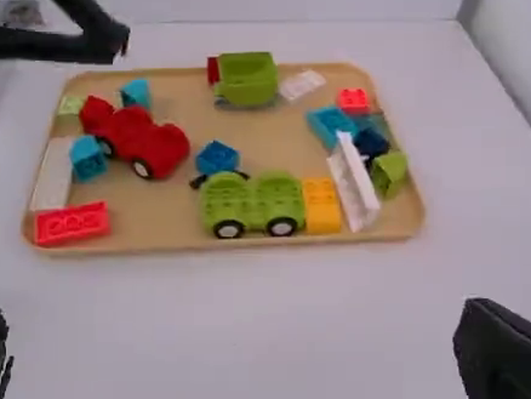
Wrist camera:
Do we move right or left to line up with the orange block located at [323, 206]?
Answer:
Right, I think.
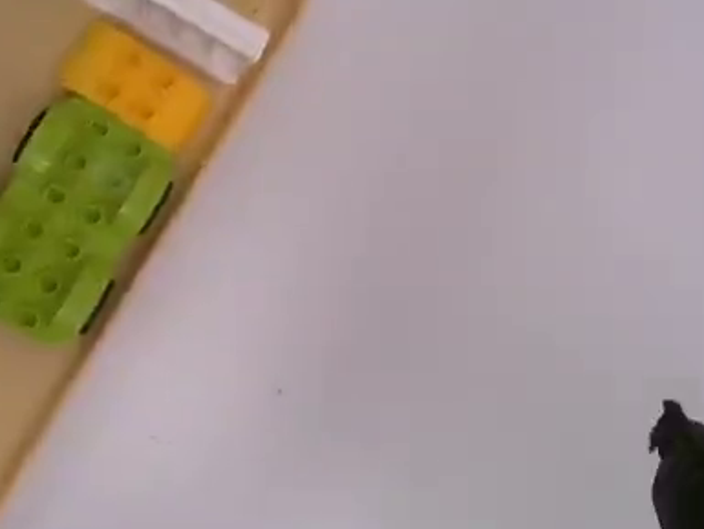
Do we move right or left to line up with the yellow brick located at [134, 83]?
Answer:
Left, I think.
